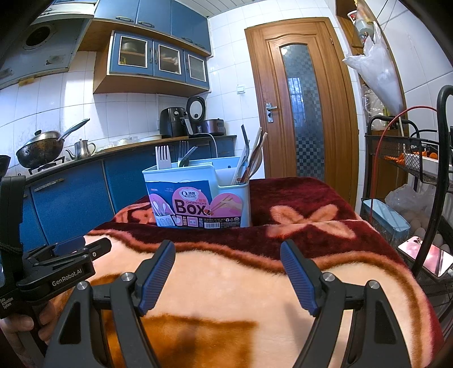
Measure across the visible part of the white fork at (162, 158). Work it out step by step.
Real size ≈ 4.0 cm
Edges: (161, 145), (164, 169)
Size in pixels = sqrt((164 - 161)^2 + (169 - 145)^2) = 24 px
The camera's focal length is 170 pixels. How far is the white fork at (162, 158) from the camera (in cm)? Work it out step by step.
Depth = focal length * real size / size in pixels = 170 * 4.0 / 24 = 28.3 cm
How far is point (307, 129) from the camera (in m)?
1.26
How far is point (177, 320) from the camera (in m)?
0.12
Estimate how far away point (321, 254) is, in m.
0.18
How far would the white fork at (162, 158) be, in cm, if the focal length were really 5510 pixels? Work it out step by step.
Depth = focal length * real size / size in pixels = 5510 * 4.0 / 24 = 918.3 cm
